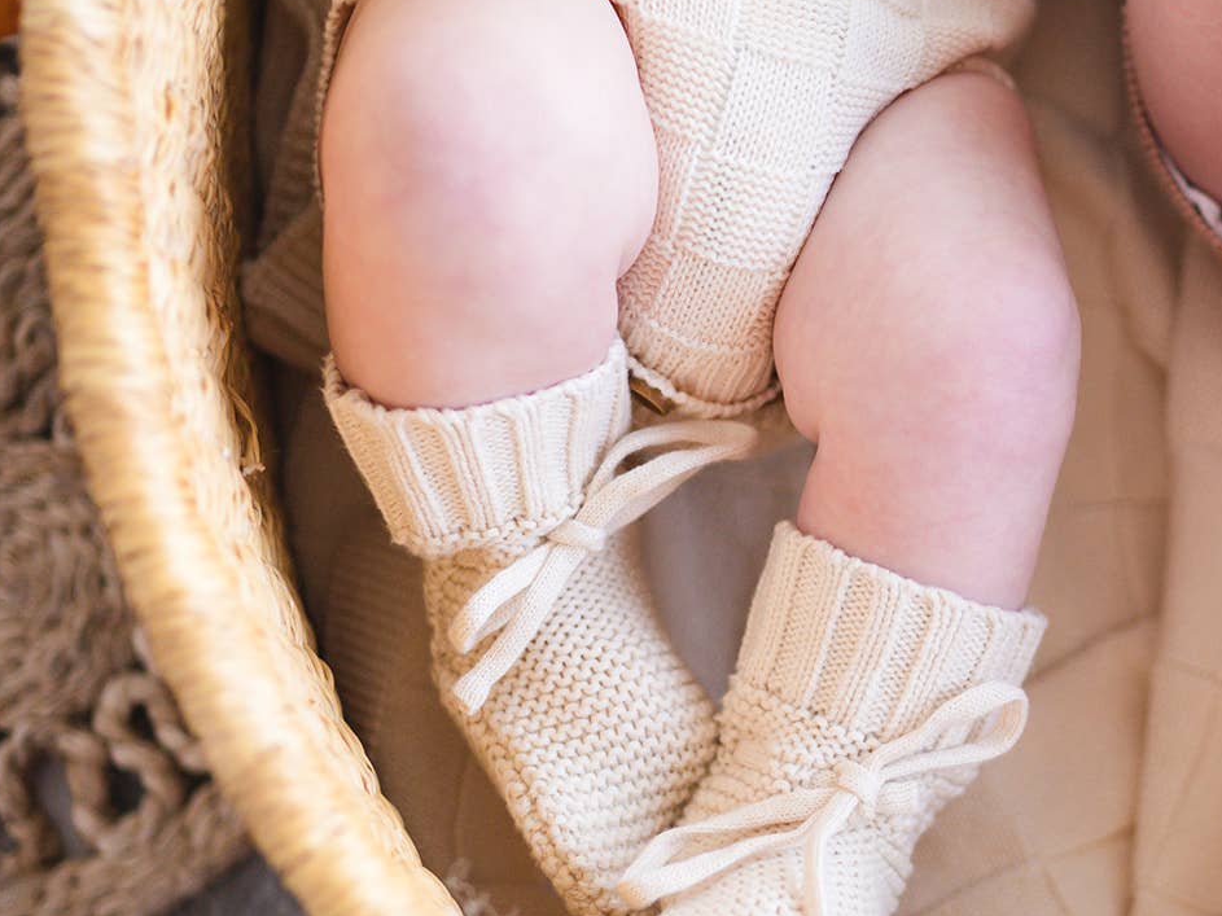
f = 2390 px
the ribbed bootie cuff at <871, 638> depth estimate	0.47 m.
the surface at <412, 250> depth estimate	0.44 m.
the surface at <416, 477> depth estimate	0.46 m.
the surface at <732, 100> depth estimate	0.48 m.
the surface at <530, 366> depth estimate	0.45 m.
